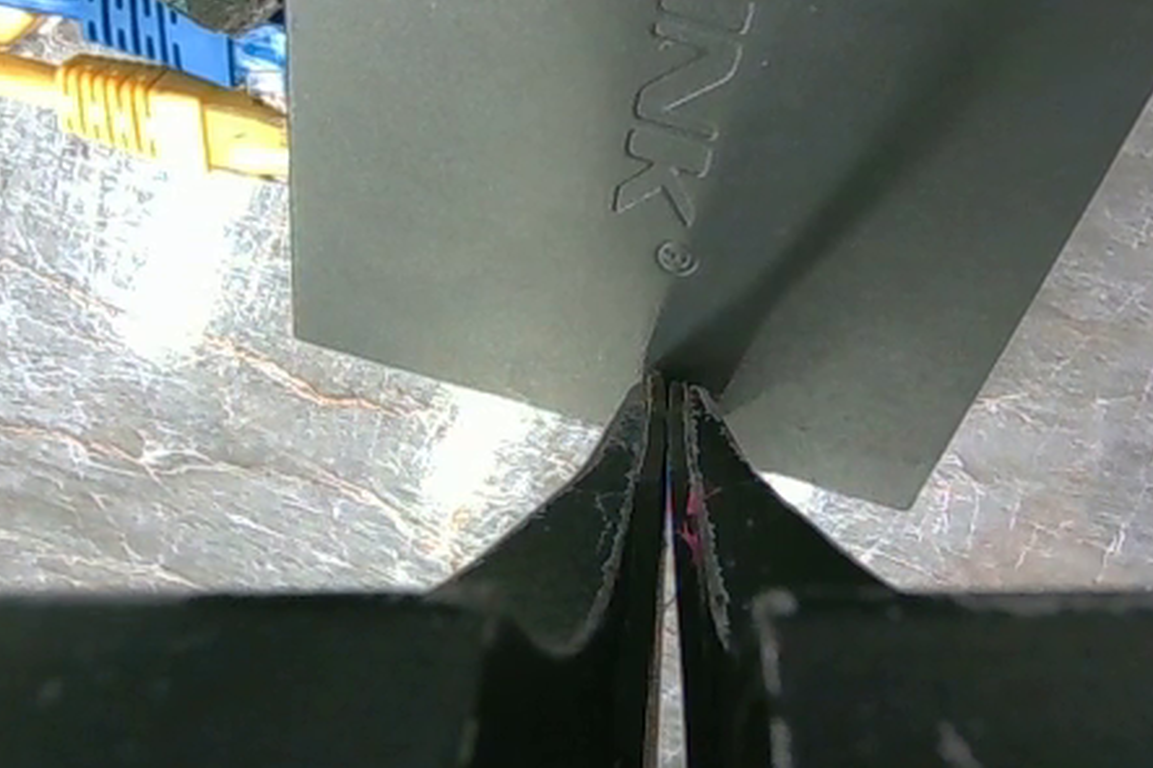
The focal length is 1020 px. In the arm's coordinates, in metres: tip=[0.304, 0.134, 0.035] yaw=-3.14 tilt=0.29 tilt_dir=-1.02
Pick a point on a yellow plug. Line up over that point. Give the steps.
Yellow plug: at (170, 121)
Going straight down, the gripper lands at: (671, 395)
Gap right in the image ≈ -0.072 m
Gap up in the image ≈ 0.036 m
Image right, in the arm's axes = (cos(yaw), sin(yaw)) = (cos(-3.14), sin(-3.14)) = (-1.000, -0.002)
Image up, in the arm's axes = (-sin(yaw), cos(yaw)) = (0.002, -1.000)
Move = gap right × image right + gap up × image up = -0.072 × (-1.000, -0.002) + 0.036 × (0.002, -1.000) = (0.072, -0.036) m
Goal = tip + move = (0.304, 0.134) + (0.072, -0.036) = (0.376, 0.098) m
Distance to move = √(0.072² + (-0.036)²) = 0.080 m
Lined up before the move (within 0.02 m)? 0.080 ≥ 0.02, so no
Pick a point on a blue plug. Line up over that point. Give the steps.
Blue plug: at (180, 42)
Going straight down, the gripper lands at: (671, 395)
Gap right in the image ≈ -0.067 m
Gap up in the image ≈ 0.048 m
Image right, in the arm's axes = (cos(yaw), sin(yaw)) = (cos(-3.14), sin(-3.14)) = (-1.000, -0.002)
Image up, in the arm's axes = (-sin(yaw), cos(yaw)) = (0.002, -1.000)
Move = gap right × image right + gap up × image up = -0.067 × (-1.000, -0.002) + 0.048 × (0.002, -1.000) = (0.067, -0.048) m
Goal = tip + move = (0.304, 0.134) + (0.067, -0.048) = (0.371, 0.086) m
Distance to move = √(0.067² + (-0.048)²) = 0.082 m
Lined up before the move (within 0.02 m)? 0.082 ≥ 0.02, so no
